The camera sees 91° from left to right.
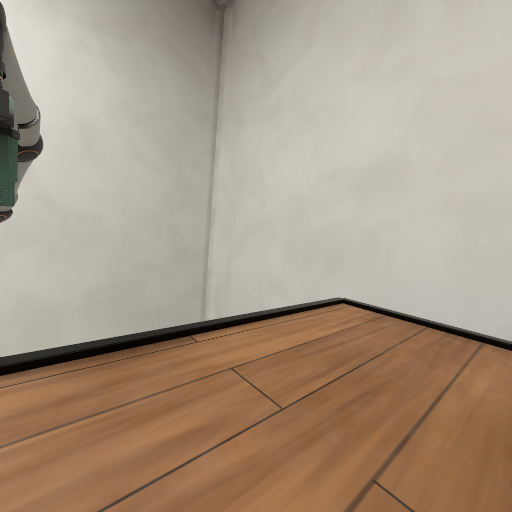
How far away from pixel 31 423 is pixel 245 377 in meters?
0.240

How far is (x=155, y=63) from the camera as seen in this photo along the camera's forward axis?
194.2 centimetres

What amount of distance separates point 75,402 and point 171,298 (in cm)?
203.6

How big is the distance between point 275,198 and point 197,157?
3.144ft

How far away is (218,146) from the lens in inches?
90.91

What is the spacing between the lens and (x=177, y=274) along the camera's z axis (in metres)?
2.251

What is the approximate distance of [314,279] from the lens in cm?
148.8

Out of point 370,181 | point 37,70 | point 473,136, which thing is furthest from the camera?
point 37,70

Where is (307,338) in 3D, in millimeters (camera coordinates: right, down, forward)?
(109, 174, 532)

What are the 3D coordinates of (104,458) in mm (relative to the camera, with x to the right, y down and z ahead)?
(-134, 179, 223)

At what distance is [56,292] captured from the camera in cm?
170.7

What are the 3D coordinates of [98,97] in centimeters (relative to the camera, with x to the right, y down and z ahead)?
(-108.4, -109.1, 173.5)

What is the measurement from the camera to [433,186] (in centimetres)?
104.1

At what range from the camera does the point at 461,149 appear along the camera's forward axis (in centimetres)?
97.3

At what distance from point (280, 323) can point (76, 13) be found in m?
2.324

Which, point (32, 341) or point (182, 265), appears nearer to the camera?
point (32, 341)

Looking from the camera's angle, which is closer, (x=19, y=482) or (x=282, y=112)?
(x=19, y=482)

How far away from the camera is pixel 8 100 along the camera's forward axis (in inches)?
12.83

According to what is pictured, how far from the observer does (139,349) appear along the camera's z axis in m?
0.425

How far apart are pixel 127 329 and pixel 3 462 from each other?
2.038 m

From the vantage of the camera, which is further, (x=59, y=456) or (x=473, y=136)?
(x=473, y=136)

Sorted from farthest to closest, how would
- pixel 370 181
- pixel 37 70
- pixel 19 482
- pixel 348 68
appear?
pixel 37 70 > pixel 348 68 > pixel 370 181 > pixel 19 482

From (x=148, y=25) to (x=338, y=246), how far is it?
7.047 feet
